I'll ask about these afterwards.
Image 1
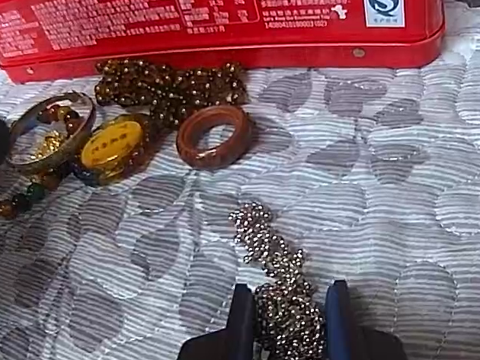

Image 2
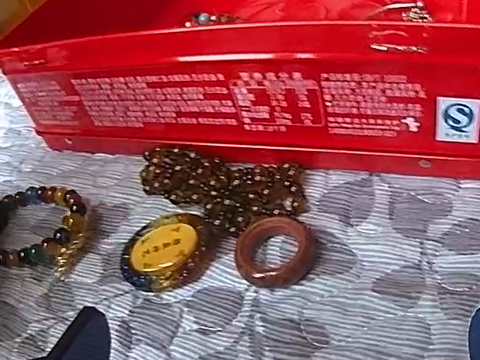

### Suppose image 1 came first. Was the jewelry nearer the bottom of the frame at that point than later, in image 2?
no

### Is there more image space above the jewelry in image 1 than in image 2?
no

